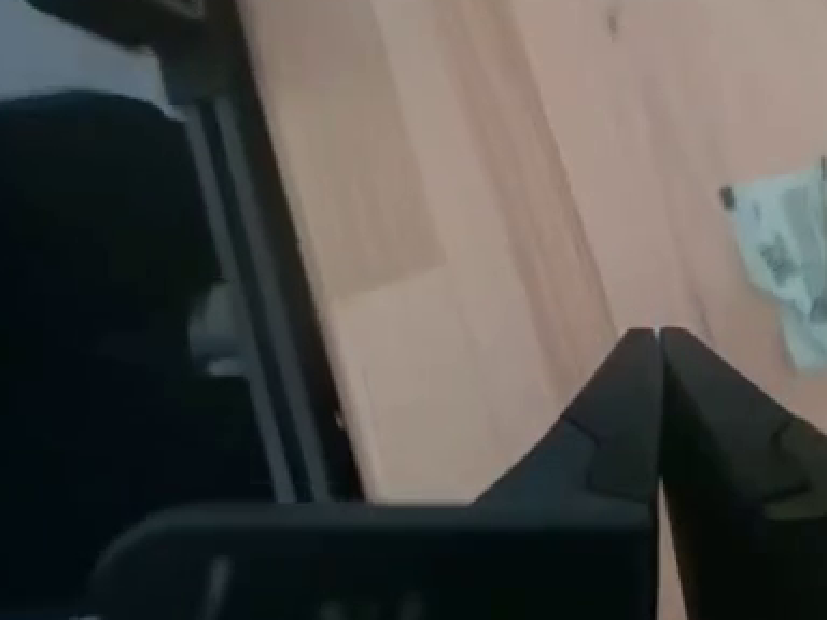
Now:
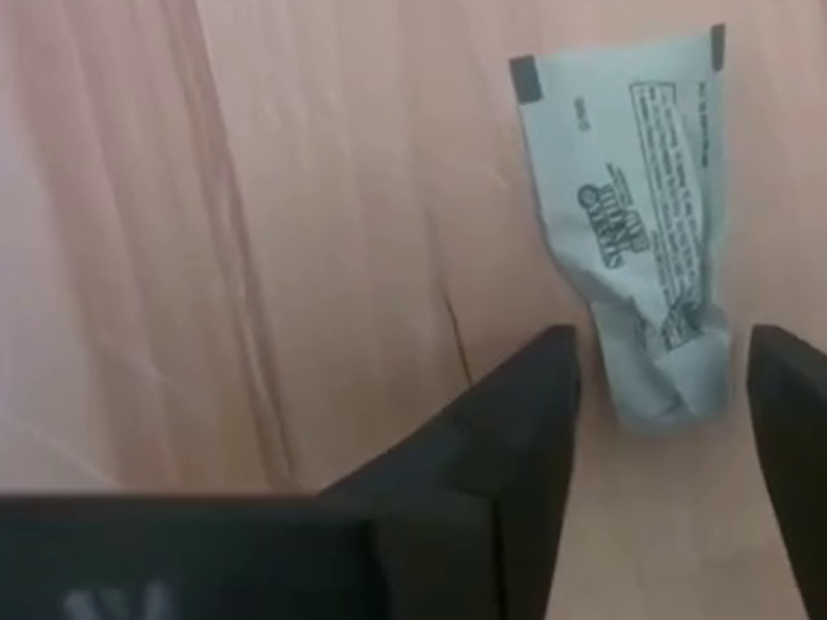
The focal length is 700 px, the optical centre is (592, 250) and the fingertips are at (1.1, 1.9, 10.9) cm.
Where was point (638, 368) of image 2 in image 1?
[802, 338]
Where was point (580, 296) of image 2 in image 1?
[768, 305]
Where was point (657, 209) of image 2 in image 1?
[802, 253]
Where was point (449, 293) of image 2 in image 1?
[706, 322]
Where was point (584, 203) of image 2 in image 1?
[764, 256]
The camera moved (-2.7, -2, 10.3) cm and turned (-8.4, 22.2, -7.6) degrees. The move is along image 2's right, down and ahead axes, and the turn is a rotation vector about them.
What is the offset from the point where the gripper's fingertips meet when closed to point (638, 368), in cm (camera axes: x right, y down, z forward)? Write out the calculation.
Match in image 1: (802, 338)
Lens distortion: small
With the camera's turn undone = (802, 338) rotated by (8.4, -22.2, 7.6) degrees = (518, 241)
Parallax in y = 241 - 368 = -127 px
Pixels from centre = 241 - 250 = -9 px
Depth = (focal length * move down - pixels from centre * move ahead) / parallax = (700 * (-2) - (-9) * 10.3) / (-127) = (-1400 - (-92.7)) / (-127) = -1307.3 / (-127) = 10.3 cm
Right of the camera = (x - centre x) * depth / focal length = (638 - 592) * 10.3 / 700 = 0.7 cm
Down from the camera = (y - centre y) * depth / focal length = (368 - 250) * 10.3 / 700 = 1.7 cm
Offset = (right, down, depth) - fingertips = (0.7, 1.7, 10.3) - (1.1, 1.9, 10.9) = (-0.4, -0.2, -0.6) cm
Between the fingers? yes
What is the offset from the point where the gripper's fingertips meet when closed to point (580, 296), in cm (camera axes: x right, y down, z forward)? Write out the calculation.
Match in image 1: (768, 305)
Lens distortion: small
With the camera's turn undone = (768, 305) rotated by (8.4, -22.2, 7.6) degrees = (491, 205)
Parallax in y = 205 - 296 = -91 px
Pixels from centre = 205 - 250 = -45 px
Depth = (focal length * move down - pixels from centre * move ahead) / parallax = (700 * (-2) - (-45) * 10.3) / (-91) = (-1400 - (-463.5)) / (-91) = -936.5 / (-91) = 10.3 cm
Right of the camera = (x - centre x) * depth / focal length = (580 - 592) * 10.3 / 700 = -0.2 cm
Down from the camera = (y - centre y) * depth / focal length = (296 - 250) * 10.3 / 700 = 0.7 cm
Offset = (right, down, depth) - fingertips = (-0.2, 0.7, 10.3) - (1.1, 1.9, 10.9) = (-1.3, -1.2, -0.6) cm
Between the fingers? maybe
